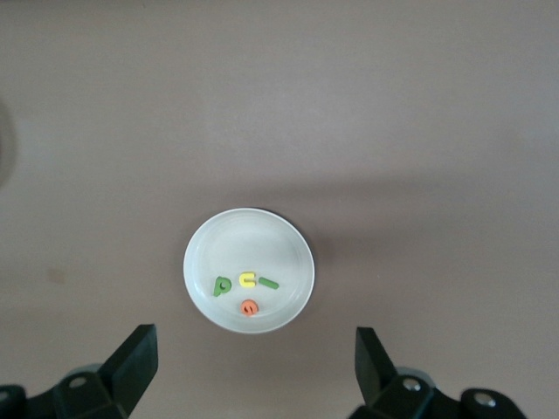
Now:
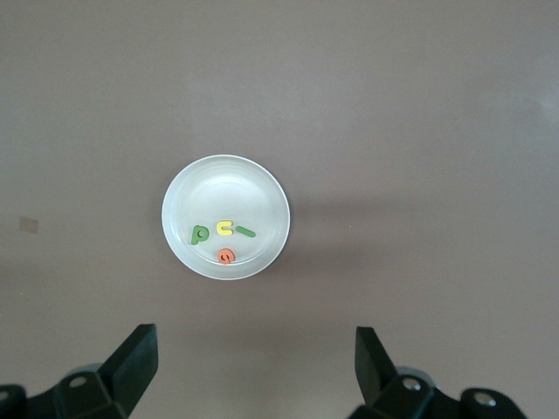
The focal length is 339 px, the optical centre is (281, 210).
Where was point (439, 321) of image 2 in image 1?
[477, 375]
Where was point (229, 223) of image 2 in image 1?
[251, 275]
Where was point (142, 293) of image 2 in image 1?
[166, 343]
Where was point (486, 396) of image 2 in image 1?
on the gripper
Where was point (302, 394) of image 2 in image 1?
out of view
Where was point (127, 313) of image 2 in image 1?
hidden
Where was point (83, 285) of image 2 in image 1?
[108, 334]
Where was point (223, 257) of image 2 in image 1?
[246, 309]
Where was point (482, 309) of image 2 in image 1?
[526, 363]
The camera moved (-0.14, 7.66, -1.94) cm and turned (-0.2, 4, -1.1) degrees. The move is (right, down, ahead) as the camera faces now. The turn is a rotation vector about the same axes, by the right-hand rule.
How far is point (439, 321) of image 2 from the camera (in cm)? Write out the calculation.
Match in image 1: (477, 375)
Lens distortion: small
With the camera's turn undone = (477, 375) rotated by (0.2, -4, 1.1) degrees = (443, 371)
Shift in y = 371 − 321 = 50 px
Pixels from centre = 371 − 210 = 161 px
Depth = (focal length × move down − pixels from centre × move ahead) / shift = (339 × 7.66 − 161 × (-1.94)) / 50 = (2596.74 − (-312.34)) / 50 = 2909.08 / 50 = 58.2 cm
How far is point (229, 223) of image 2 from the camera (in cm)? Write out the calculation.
Match in image 1: (251, 275)
Lens distortion: small
With the camera's turn undone = (251, 275) rotated by (0.2, -4, 1.1) degrees = (226, 274)
Shift in y = 274 − 223 = 51 px
Pixels from centre = 274 − 210 = 64 px
Depth = (focal length × move down − pixels from centre × move ahead) / shift = (339 × 7.66 − 64 × (-1.94)) / 51 = (2596.74 − (-124.16)) / 51 = 2720.9 / 51 = 53.4 cm
